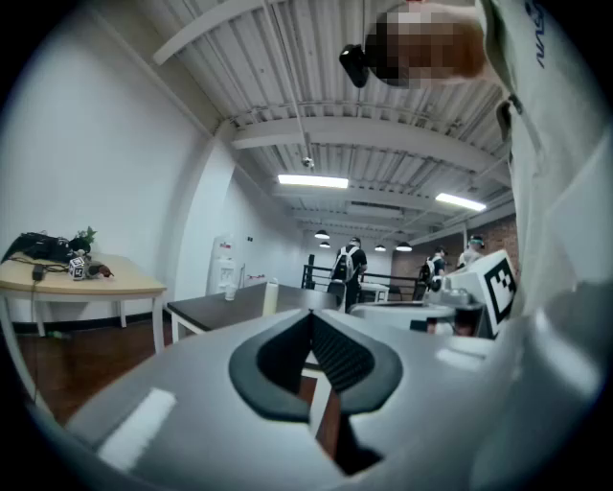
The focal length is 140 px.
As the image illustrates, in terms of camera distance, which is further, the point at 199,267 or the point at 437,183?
the point at 437,183

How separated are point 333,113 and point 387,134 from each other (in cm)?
72.9

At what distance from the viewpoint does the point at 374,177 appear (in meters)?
2.708

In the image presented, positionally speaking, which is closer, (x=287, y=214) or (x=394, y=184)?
(x=394, y=184)

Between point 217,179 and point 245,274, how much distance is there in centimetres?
207.4

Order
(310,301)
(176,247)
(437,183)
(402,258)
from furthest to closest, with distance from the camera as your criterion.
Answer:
(402,258)
(437,183)
(176,247)
(310,301)

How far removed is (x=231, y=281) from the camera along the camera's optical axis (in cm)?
219.3

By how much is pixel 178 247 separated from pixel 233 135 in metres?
1.800

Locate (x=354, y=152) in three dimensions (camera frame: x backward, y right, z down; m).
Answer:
(-2.143, 0.792, -1.466)

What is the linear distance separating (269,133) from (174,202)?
149.6 cm

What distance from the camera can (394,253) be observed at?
14.999 ft

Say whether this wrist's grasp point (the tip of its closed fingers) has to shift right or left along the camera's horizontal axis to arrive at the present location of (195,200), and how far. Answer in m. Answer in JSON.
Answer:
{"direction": "left", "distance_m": 1.365}

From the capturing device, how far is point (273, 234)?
13.759ft

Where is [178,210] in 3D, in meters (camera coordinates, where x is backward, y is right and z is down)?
(-1.435, -1.613, -0.374)

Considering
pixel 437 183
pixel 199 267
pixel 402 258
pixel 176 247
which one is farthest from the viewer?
pixel 402 258

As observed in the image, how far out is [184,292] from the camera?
1397 mm

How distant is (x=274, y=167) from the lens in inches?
113.93

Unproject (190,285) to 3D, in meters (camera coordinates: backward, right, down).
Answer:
(-1.484, -1.480, 0.568)

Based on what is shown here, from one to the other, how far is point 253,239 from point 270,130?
7.452 ft

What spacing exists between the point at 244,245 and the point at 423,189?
4.128 metres

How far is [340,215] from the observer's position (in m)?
4.552

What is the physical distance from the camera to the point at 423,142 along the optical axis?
1.313 meters

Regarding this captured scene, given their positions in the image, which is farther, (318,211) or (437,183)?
(318,211)

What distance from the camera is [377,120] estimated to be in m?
1.427

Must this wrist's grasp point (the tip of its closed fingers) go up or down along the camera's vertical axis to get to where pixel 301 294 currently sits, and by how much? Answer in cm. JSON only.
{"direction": "down", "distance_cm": 45.4}

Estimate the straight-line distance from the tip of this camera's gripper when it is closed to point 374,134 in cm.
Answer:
202.6

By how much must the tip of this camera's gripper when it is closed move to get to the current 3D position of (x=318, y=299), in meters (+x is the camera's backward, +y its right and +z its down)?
(-1.084, 0.086, 0.461)
